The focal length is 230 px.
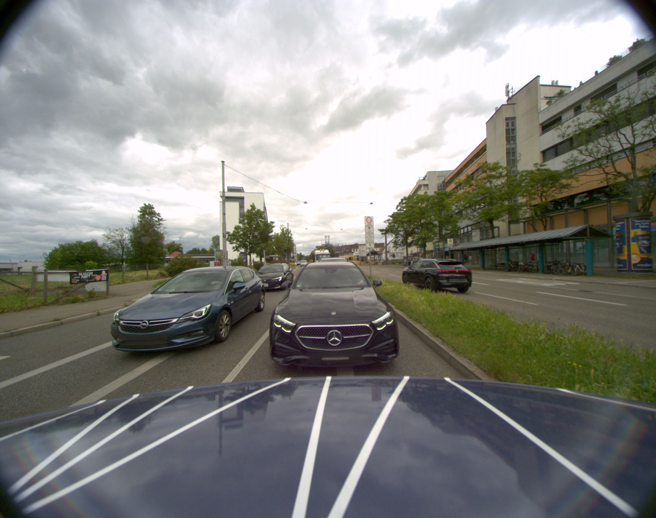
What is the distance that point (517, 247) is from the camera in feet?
89.2

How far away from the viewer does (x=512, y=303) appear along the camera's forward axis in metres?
8.42

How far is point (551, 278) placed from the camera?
17.0 m

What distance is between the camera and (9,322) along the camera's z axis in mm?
6677

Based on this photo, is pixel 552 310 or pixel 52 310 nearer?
pixel 552 310

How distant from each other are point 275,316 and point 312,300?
793mm

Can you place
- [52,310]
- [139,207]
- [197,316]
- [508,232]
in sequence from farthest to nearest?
1. [139,207]
2. [508,232]
3. [52,310]
4. [197,316]

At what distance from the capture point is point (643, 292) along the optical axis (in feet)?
36.3

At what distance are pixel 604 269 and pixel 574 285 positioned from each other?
1231 centimetres

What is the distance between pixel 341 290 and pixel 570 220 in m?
34.4

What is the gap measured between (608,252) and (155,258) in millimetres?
66672

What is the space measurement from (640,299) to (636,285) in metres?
4.91

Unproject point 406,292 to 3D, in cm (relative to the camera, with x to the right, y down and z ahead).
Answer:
(281, 110, 838)

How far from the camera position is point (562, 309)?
7.57 m

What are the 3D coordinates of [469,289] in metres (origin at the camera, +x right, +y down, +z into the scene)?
(5.56, 1.12, 9.11)

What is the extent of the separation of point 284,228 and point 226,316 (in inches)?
2068

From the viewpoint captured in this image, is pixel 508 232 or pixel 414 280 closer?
pixel 414 280

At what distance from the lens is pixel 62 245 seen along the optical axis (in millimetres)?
36851

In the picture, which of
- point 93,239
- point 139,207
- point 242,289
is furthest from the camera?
point 139,207

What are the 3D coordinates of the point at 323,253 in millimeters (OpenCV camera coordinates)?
(-912, -1150, 33529)

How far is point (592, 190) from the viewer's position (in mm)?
24080

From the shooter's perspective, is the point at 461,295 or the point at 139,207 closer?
the point at 461,295

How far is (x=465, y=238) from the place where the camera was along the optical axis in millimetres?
46853
